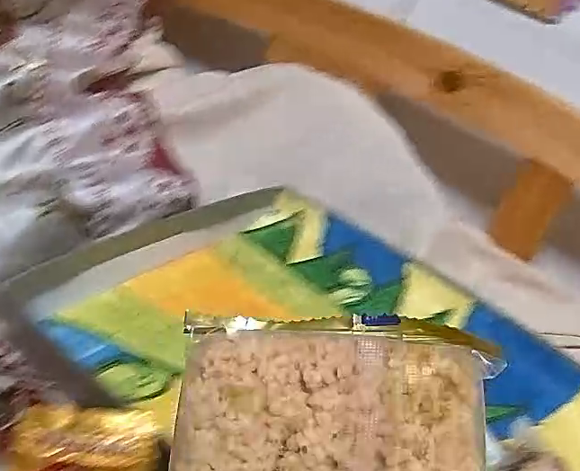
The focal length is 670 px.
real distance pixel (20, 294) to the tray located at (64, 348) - 0.061 m
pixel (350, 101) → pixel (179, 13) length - 0.242 m
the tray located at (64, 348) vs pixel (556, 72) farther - pixel (556, 72)
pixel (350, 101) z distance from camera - 0.550 m
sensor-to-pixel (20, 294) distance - 0.351 m
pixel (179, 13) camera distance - 0.678 m
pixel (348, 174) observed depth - 0.525 m
